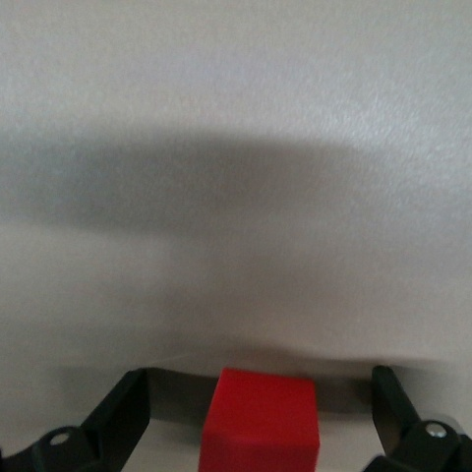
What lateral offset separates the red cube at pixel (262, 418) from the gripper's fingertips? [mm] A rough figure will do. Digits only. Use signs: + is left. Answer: -3
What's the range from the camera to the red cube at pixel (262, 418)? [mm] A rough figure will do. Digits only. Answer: 118
